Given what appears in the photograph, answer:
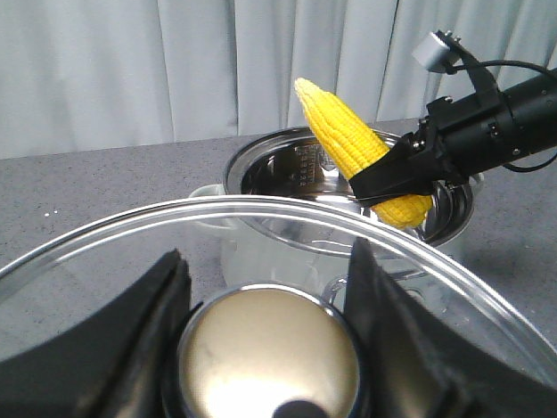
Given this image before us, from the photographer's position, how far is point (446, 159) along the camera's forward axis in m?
0.34

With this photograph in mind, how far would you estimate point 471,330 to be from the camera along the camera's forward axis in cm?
15.4

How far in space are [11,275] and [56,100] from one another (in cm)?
60.2

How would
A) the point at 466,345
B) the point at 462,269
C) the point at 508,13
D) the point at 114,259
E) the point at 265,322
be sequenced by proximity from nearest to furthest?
1. the point at 466,345
2. the point at 265,322
3. the point at 462,269
4. the point at 114,259
5. the point at 508,13

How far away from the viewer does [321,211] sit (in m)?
0.20

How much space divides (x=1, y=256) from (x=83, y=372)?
0.54 m

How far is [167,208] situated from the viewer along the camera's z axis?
0.20 m

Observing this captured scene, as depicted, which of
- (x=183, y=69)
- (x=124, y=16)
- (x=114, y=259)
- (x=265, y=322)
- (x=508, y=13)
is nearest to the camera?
(x=265, y=322)

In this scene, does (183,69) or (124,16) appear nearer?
(124,16)

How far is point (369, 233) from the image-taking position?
0.19m

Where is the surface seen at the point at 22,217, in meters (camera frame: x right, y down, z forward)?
(-0.337, 0.011, 0.581)

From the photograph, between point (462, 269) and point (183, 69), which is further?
point (183, 69)

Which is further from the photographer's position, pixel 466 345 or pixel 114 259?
pixel 114 259

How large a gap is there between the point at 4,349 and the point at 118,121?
41.9 cm

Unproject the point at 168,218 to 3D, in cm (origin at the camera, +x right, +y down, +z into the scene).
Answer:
(-5.0, 0.4, 19.9)

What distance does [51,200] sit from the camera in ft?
2.02

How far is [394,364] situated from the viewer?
8.9cm

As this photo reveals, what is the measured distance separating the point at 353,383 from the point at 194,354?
3.4 centimetres

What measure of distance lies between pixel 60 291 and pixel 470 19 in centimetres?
80.1

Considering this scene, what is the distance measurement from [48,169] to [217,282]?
37.6 centimetres

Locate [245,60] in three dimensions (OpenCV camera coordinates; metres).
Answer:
(-0.054, -0.245, 0.711)

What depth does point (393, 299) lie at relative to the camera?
9.6cm

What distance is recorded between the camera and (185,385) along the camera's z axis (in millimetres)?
89
